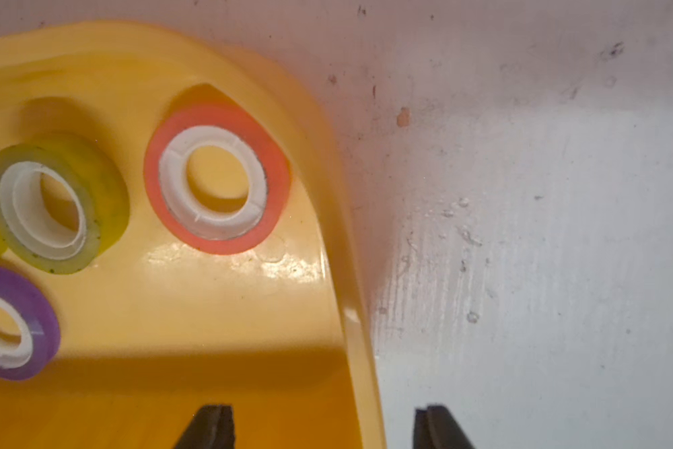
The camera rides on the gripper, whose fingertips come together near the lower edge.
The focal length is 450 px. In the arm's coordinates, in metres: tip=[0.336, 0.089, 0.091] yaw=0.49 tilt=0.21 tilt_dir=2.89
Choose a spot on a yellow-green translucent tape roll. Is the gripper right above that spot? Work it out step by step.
Yellow-green translucent tape roll: pixel (59, 155)
Where the gripper would land: (350, 377)
Error right in the image ≈ -0.110 m
Error up in the image ≈ 0.034 m
Image right, in the arm's axes = (cos(yaw), sin(yaw)) = (cos(0.49), sin(0.49)) = (0.882, 0.471)
Image up, in the arm's axes = (-sin(yaw), cos(yaw)) = (-0.471, 0.882)
Move = error right × image right + error up × image up = -0.110 × (0.882, 0.471) + 0.034 × (-0.471, 0.882) = (-0.113, -0.022) m
Goal = tip + move = (0.336, 0.089) + (-0.113, -0.022) = (0.223, 0.067) m
Length of the move = √((-0.113)² + (-0.022)²) = 0.115 m
Lined up (within 0.02 m)? 0.115 ≥ 0.02, so no
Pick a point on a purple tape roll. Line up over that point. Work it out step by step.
Purple tape roll: pixel (10, 359)
Where the gripper would land: (350, 377)
Error right in the image ≈ -0.164 m
Error up in the image ≈ -0.063 m, after correcting for the viewing angle (in raw pixels, the point is above the landing spot)
Image right, in the arm's axes = (cos(yaw), sin(yaw)) = (cos(0.49), sin(0.49)) = (0.882, 0.471)
Image up, in the arm's axes = (-sin(yaw), cos(yaw)) = (-0.471, 0.882)
Move = error right × image right + error up × image up = -0.164 × (0.882, 0.471) + (-0.063) × (-0.471, 0.882) = (-0.115, -0.133) m
Goal = tip + move = (0.336, 0.089) + (-0.115, -0.133) = (0.221, -0.044) m
Length of the move = √((-0.115)² + (-0.133)²) = 0.176 m
Already lined up (within 0.02 m)? 0.176 ≥ 0.02, so no
